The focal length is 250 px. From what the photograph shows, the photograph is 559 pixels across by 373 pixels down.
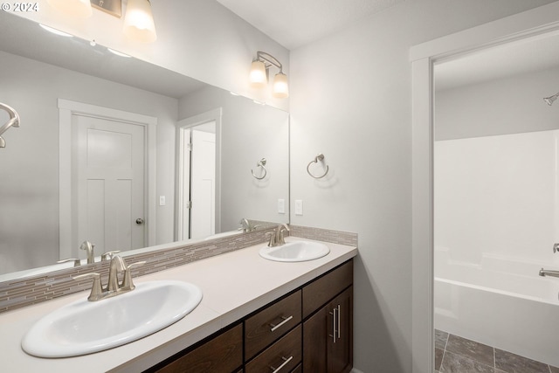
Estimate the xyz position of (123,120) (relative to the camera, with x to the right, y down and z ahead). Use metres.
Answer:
(-0.73, -0.31, 1.18)

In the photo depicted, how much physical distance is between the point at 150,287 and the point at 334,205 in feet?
4.08

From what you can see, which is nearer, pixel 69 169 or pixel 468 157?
pixel 69 169

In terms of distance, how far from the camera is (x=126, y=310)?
951 mm

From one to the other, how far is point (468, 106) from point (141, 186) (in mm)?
3263

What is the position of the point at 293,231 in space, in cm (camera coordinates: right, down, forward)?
(11, 36, 205)

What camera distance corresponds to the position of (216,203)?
1.65 m

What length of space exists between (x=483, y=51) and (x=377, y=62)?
0.54 metres

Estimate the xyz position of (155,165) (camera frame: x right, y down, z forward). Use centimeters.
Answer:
(-65, -11, 131)

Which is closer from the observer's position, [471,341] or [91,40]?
[91,40]

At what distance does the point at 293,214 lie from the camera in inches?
80.7

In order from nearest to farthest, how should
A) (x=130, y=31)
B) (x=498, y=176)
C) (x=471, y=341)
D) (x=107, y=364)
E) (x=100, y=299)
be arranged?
(x=107, y=364) < (x=100, y=299) < (x=130, y=31) < (x=471, y=341) < (x=498, y=176)

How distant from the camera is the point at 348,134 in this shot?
1740 millimetres

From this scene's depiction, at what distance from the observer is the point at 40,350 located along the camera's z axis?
25.1 inches

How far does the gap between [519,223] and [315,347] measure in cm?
259

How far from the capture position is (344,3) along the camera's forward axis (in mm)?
1534

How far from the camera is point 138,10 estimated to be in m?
1.07

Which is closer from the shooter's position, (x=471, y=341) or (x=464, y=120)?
(x=471, y=341)

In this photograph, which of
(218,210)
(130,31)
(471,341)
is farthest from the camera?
(471,341)

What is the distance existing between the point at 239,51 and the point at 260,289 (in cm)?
149

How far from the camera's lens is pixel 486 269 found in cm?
270

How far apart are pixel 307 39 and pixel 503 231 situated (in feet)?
9.05

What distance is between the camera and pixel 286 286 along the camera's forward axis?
1122 millimetres
